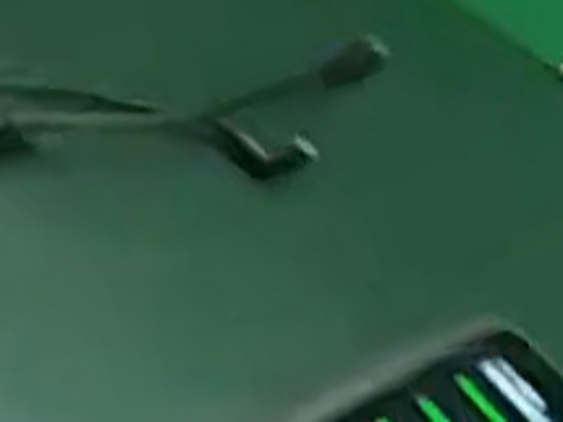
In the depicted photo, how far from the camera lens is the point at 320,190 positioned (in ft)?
1.755

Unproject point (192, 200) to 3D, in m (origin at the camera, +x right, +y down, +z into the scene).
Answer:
(-0.029, -0.003, 0.528)

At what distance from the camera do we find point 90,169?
1.714 feet

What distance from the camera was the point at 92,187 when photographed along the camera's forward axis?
0.525 metres

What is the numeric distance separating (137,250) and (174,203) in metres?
0.021

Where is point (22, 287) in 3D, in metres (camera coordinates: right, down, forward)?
(-0.086, 0.025, 0.534)

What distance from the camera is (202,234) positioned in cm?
53.1

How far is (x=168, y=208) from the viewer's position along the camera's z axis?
0.528m

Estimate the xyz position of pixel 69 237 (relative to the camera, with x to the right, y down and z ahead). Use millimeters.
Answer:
(-70, 9, 529)

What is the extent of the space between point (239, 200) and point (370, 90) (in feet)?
0.216

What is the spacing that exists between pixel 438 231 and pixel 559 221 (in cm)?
3.9

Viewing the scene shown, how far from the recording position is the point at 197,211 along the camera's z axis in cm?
52.9

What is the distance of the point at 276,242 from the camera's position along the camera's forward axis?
1.748 ft

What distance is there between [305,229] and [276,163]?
0.96 inches

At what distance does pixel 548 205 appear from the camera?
0.534 m

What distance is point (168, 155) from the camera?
0.522 m

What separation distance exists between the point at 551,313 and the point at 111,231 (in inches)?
5.73

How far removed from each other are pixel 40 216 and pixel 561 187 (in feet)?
0.562
